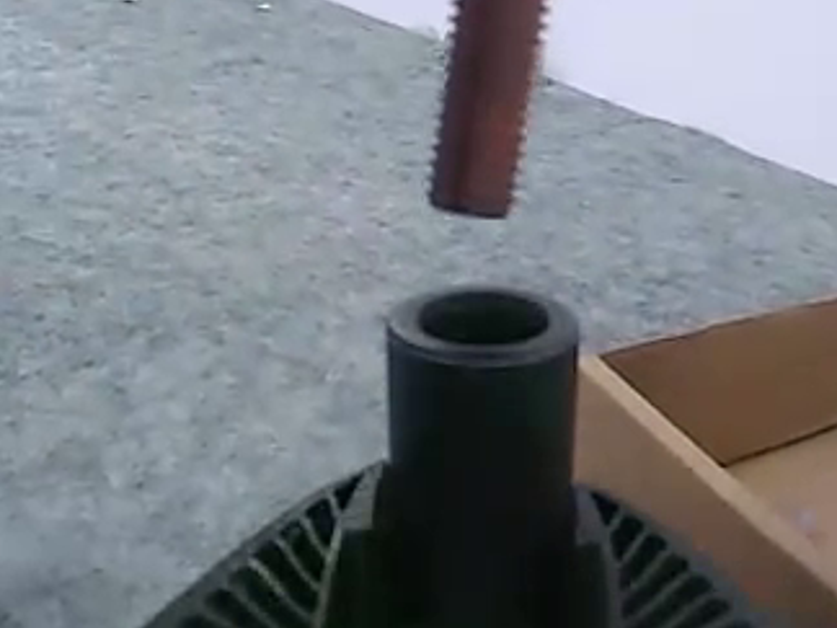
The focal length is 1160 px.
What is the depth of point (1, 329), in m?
0.301
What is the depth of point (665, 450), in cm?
22.2
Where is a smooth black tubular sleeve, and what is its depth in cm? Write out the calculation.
Pixel: (471, 520)
Edges: (384, 478), (570, 482)
Size in pixels = sqrt((570 - 384)^2 + (482 - 478)^2) = 186 px
Real size: about 1.9 cm
Distance = focal length * real size / size in pixels = 1160 * 1.9 / 186 = 11.8 cm
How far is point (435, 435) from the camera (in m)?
0.115
